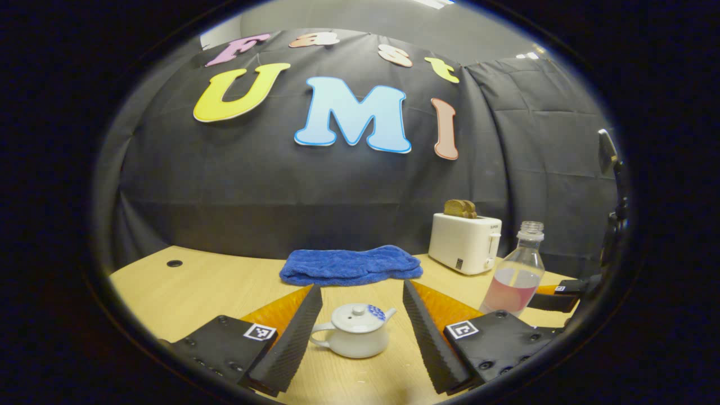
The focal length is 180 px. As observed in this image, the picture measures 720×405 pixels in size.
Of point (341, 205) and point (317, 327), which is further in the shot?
point (341, 205)

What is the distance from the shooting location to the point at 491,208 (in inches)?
25.10

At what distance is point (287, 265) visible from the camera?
16.22 inches

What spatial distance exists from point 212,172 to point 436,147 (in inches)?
31.55

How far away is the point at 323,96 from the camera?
493 millimetres

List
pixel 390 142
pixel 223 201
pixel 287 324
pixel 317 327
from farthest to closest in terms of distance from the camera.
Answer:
1. pixel 390 142
2. pixel 223 201
3. pixel 317 327
4. pixel 287 324

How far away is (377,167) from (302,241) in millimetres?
347

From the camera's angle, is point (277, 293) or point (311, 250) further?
point (311, 250)

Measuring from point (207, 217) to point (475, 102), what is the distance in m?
1.286

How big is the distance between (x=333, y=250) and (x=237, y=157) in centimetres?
45.2

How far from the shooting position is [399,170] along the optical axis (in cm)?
57.2

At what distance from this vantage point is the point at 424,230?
617 mm

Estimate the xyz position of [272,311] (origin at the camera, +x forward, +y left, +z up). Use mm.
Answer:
(87, 56, -75)

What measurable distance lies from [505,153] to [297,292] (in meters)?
0.943

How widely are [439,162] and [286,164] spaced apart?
53.7cm

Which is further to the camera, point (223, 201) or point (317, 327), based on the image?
point (223, 201)

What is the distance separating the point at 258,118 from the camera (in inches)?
17.51

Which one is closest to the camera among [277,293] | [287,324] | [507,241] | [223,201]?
[287,324]

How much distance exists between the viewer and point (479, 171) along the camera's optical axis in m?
0.648

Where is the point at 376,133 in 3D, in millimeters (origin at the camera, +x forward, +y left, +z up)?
(542, -53, 285)

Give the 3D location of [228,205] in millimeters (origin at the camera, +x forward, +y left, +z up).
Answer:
(444, 402, 13)

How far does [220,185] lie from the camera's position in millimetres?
429

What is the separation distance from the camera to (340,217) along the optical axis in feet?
1.756
